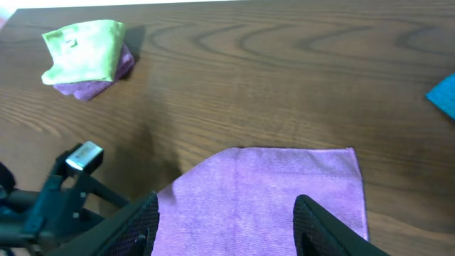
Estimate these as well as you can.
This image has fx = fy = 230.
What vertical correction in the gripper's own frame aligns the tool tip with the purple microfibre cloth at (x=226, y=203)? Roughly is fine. Down by 15 centimeters.
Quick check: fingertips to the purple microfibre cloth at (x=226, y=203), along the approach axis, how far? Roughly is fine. 16 centimeters.
